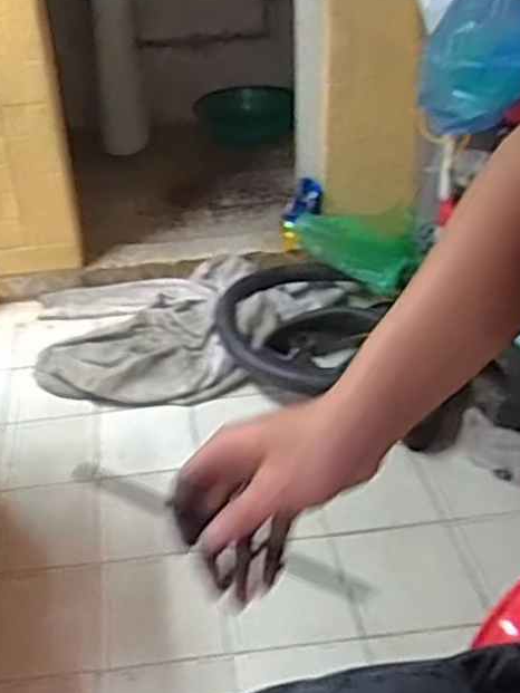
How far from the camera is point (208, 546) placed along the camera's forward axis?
50.1 centimetres

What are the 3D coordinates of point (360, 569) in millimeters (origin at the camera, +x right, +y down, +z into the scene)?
(153, 346, 1292)

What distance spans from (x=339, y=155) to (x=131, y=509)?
98.3 centimetres

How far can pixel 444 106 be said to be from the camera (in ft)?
4.619

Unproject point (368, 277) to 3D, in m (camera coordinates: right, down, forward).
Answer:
(0.245, -0.162, 1.856)

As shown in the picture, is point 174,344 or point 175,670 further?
point 174,344

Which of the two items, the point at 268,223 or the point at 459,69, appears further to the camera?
the point at 268,223

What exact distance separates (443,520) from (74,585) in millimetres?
619

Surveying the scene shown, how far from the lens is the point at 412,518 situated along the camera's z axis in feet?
4.543

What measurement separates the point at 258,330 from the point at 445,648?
0.730m

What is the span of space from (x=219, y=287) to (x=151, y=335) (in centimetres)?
23.3

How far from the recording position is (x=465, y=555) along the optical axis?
1.353 meters

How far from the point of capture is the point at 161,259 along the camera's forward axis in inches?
77.48

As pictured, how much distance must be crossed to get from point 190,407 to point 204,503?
1099 mm

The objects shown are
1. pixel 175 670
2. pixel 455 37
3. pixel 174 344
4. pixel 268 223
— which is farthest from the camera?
pixel 268 223

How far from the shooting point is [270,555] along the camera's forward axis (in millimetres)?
527

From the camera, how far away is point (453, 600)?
1.285 metres

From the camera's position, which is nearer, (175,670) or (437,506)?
(175,670)

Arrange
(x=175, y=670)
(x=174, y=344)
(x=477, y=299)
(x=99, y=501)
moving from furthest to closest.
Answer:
(x=174, y=344) > (x=99, y=501) > (x=175, y=670) > (x=477, y=299)

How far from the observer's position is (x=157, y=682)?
114.1 centimetres

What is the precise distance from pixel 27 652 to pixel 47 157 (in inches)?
42.93

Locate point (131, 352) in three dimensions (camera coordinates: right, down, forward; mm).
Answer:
(-285, 11, 1728)

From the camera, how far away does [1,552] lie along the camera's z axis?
4.475 feet
